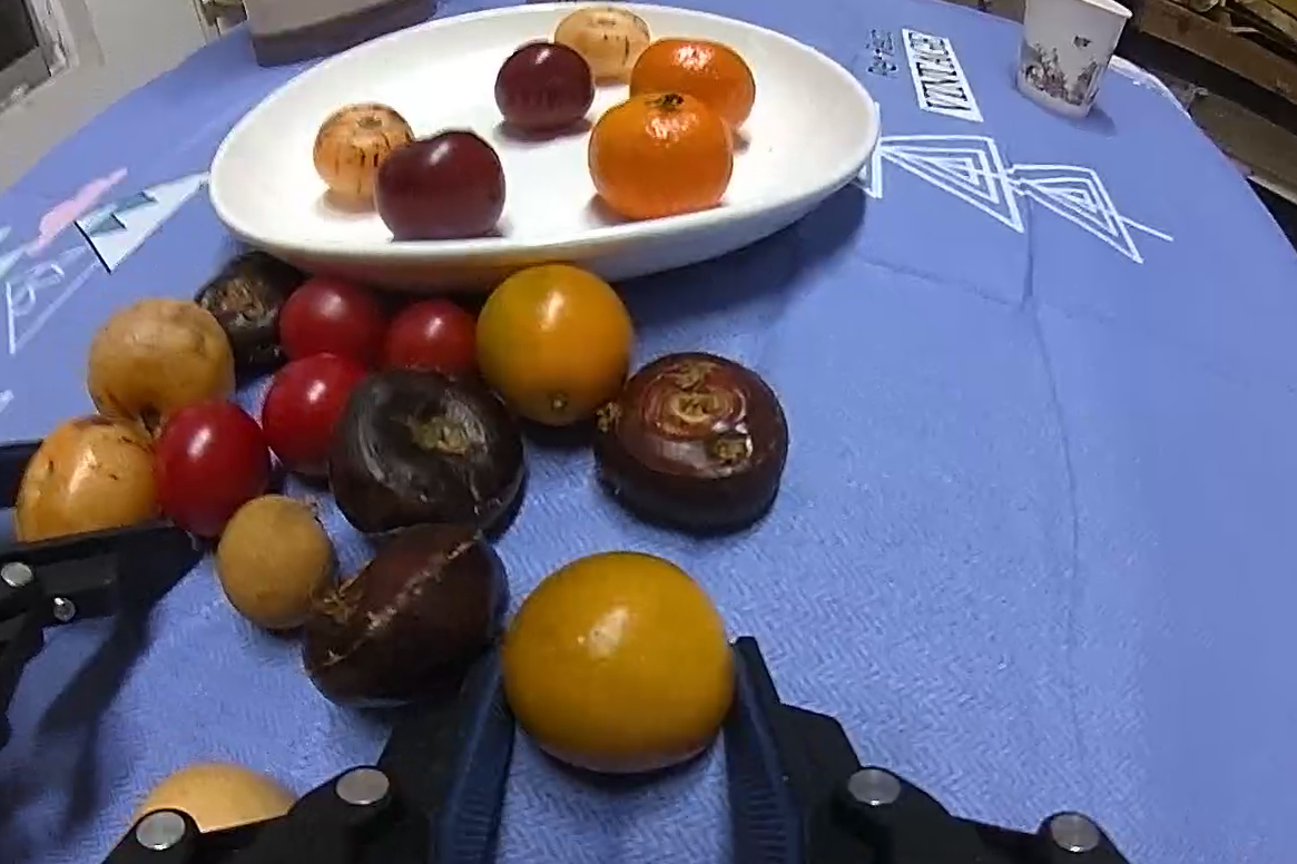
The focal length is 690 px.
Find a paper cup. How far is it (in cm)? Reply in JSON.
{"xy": [1073, 25], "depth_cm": 26.2}
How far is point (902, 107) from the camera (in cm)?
29.1
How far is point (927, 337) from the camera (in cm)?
18.4
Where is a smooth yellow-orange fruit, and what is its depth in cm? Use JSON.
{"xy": [616, 658], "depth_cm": 9.7}
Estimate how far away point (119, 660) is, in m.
0.132
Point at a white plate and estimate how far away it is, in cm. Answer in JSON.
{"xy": [807, 135], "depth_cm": 23.5}
